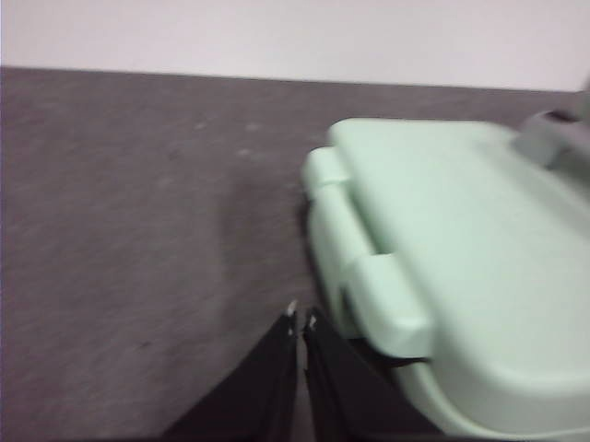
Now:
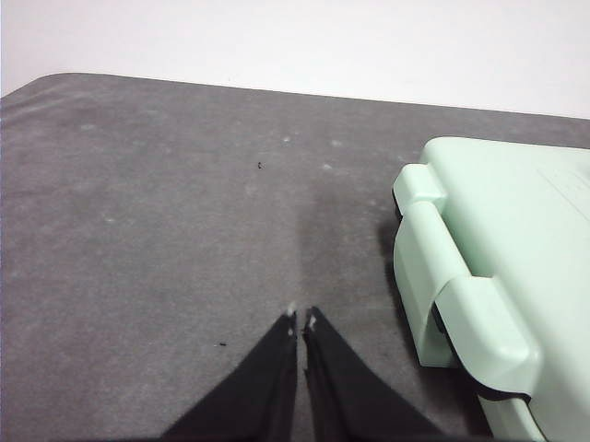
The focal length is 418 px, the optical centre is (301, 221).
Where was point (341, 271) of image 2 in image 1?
[262, 257]
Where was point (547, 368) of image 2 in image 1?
[440, 333]
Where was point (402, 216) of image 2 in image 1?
[311, 202]
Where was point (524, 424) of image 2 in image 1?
[423, 386]
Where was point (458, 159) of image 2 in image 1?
[362, 142]
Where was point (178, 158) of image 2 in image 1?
[83, 154]
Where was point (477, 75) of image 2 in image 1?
[383, 51]
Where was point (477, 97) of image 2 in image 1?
[385, 72]
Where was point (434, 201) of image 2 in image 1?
[340, 184]
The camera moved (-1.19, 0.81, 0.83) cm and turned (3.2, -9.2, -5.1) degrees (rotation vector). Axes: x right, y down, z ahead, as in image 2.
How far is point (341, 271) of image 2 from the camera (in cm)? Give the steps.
Same point in image 1: (262, 257)
Lens distortion: small
Corrected for the turn = (262, 257) rotated by (-3.2, 9.2, 5.1) degrees = (325, 280)
Disparity in x = 325 - 341 = -16 px
Pixels from centre = 325 - 301 = 24 px
Depth = (focal length × move right - pixels from centre × move ahead) / disparity = (418 × (-1.19) - 24 × 0.83) / (-16) = (-497.42 - 19.92) / (-16) = -517.34 / (-16) = 32.3 cm
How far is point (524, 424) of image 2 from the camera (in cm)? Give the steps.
Same point in image 1: (423, 386)
Lens distortion: small
Corrected for the turn = (423, 386) rotated by (-3.2, 9.2, 5.1) degrees = (486, 439)
Disparity in x = 486 - 524 = -38 px
Pixels from centre = 486 - 301 = 185 px
Depth = (focal length × move right - pixels from centre × move ahead) / disparity = (418 × (-1.19) - 185 × 0.83) / (-38) = (-497.42 - 153.55) / (-38) = -650.97 / (-38) = 17.1 cm
